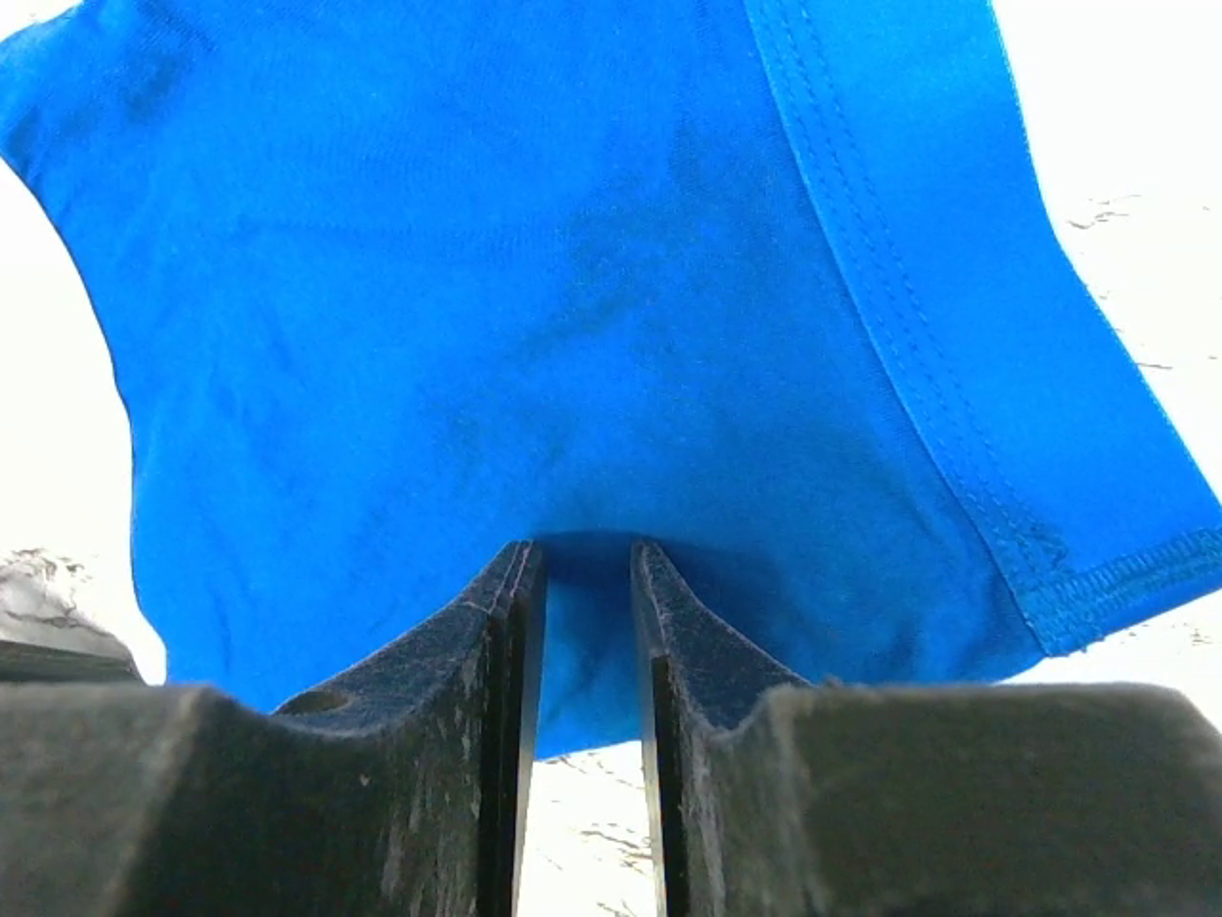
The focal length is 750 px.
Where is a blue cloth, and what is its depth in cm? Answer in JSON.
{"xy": [461, 277], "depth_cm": 14.1}
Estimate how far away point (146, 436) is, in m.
0.173
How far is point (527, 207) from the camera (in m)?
0.135
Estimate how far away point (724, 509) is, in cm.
14.0
